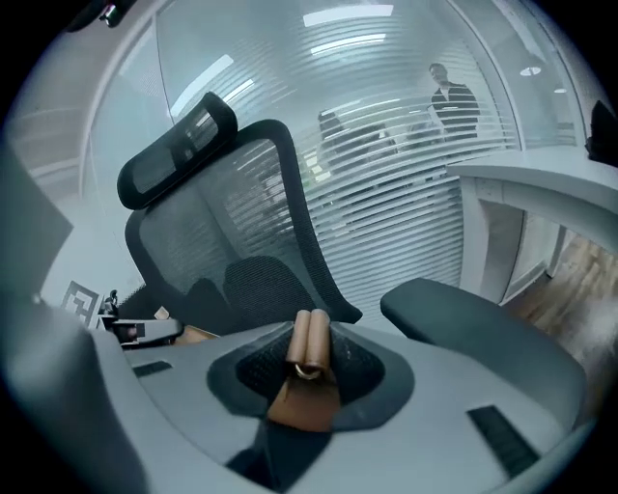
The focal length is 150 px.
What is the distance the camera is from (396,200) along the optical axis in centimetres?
30.6

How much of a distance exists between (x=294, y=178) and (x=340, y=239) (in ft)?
0.593

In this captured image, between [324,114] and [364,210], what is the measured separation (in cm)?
23.8

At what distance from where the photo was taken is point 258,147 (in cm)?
26.5

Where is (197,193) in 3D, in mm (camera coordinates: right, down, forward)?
(-269, -129, 282)

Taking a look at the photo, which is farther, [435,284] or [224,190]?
[224,190]

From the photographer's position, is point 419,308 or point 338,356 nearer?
point 338,356

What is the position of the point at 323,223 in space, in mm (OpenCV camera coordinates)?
(29, -60, 351)

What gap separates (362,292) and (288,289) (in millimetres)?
221

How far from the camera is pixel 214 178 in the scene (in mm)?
277

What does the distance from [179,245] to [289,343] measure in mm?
400

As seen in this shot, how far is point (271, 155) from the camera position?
270 millimetres

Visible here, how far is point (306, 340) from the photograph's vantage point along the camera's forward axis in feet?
0.312

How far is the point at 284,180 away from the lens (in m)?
0.279

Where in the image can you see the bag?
(301, 404)

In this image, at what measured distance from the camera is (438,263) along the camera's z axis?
341 millimetres

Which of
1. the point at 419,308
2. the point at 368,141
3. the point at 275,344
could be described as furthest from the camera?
the point at 368,141

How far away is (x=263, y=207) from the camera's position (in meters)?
0.290
